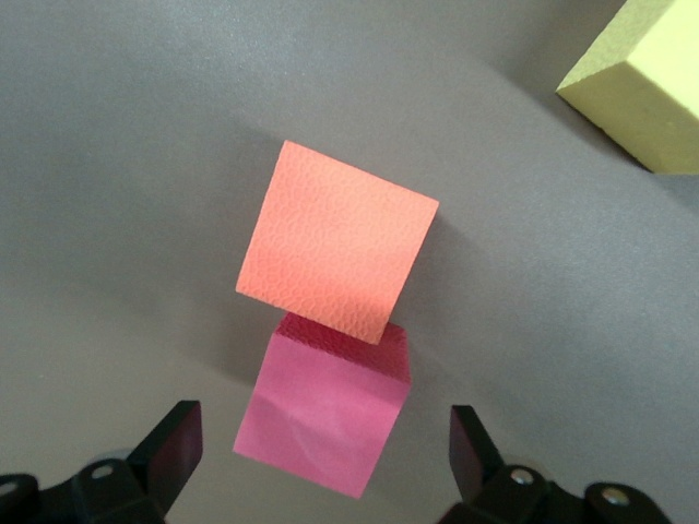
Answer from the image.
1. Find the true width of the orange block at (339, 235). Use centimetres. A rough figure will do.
6 centimetres
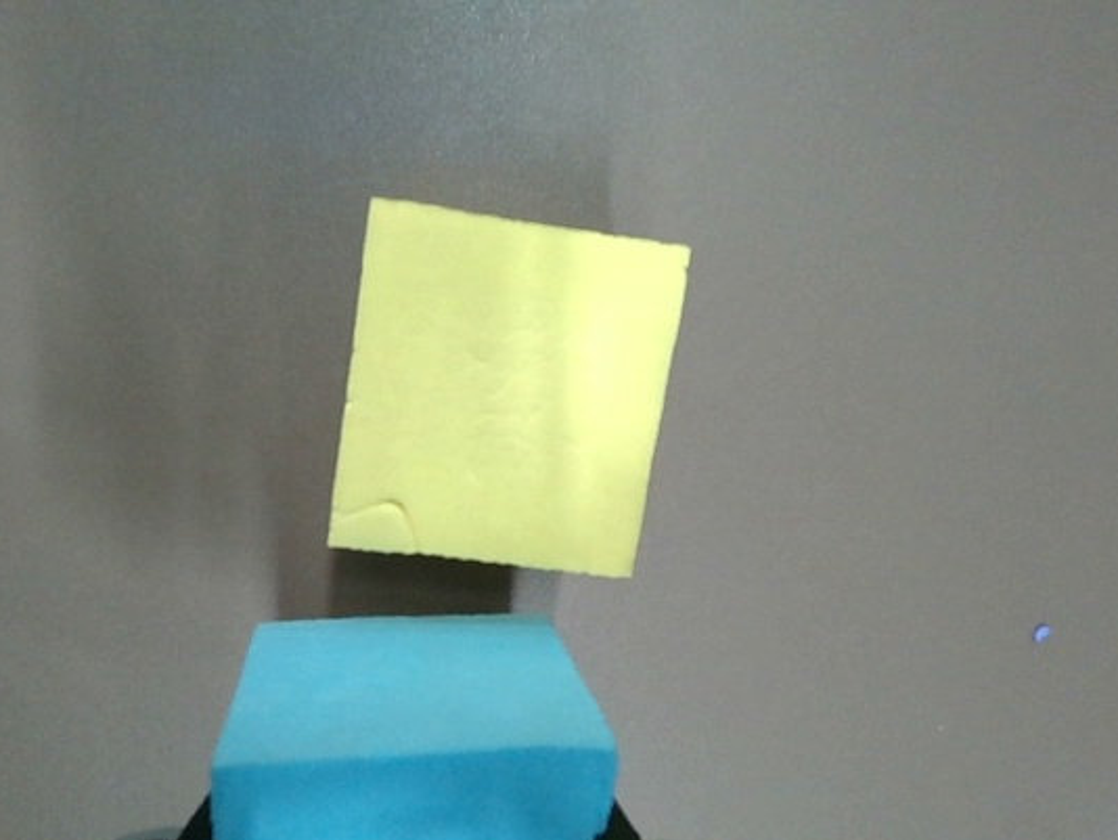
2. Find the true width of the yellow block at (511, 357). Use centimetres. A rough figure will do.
6 centimetres
